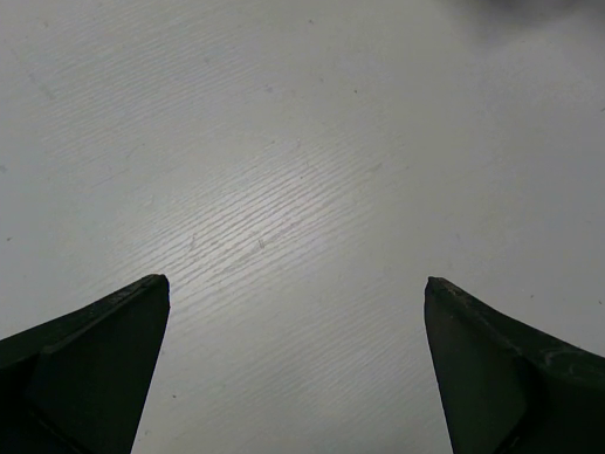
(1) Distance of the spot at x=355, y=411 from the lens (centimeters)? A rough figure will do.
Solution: It's 30 cm away.
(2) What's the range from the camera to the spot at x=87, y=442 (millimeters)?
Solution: 97 mm.
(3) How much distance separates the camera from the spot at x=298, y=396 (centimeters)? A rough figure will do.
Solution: Estimated at 30 cm.
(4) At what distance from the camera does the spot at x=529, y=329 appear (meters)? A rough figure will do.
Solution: About 0.09 m from the camera.
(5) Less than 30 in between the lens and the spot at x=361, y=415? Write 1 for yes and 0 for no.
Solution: 1
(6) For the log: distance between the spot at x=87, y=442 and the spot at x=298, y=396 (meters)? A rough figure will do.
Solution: Roughly 0.22 m in a straight line.
